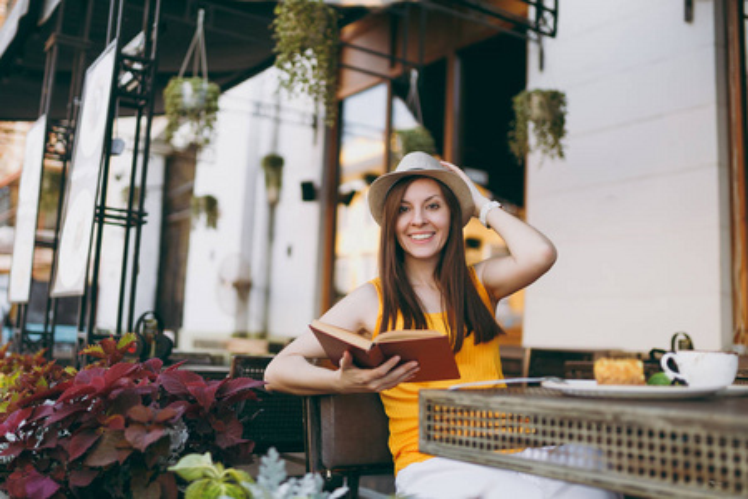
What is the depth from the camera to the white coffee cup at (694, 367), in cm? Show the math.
Edges: (661, 368), (738, 368)
Actual size across the line of sight ≈ 12.1 cm
Apparent size = 738 - 661 = 77 px
Focal length ≈ 670 px
Distance from the camera = focal length · actual size / apparent size = 670 · 12.1 / 77 = 105.3 cm
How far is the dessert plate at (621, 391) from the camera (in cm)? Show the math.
Edges: (541, 384), (717, 393)
Actual size across the line of sight ≈ 25.2 cm
Apparent size = √((717 - 541)² + (393 - 384)²) = 176 px
Distance from the camera = focal length · actual size / apparent size = 670 · 25.2 / 176 = 95.9 cm
